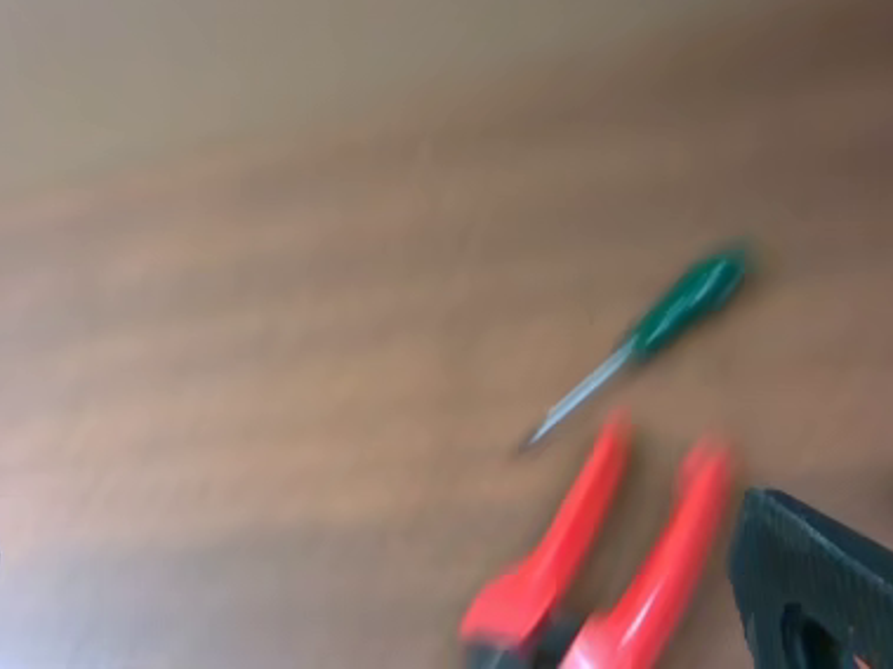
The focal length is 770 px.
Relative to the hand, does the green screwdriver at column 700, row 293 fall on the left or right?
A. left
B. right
B. right
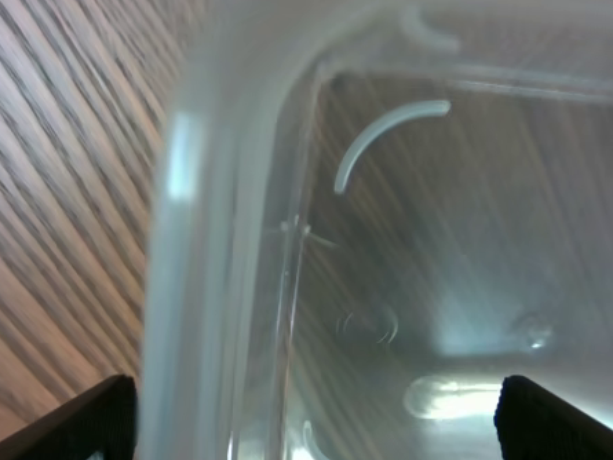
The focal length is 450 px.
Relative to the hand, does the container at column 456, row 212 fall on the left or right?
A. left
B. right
B. right
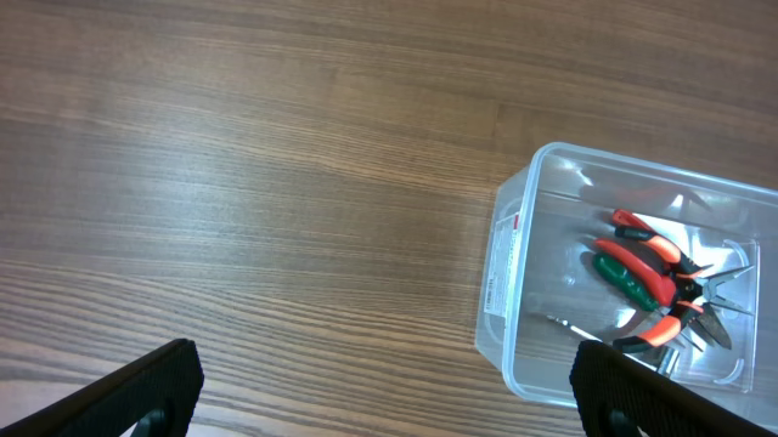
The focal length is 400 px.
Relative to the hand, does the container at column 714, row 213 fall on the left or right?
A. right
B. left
A. right
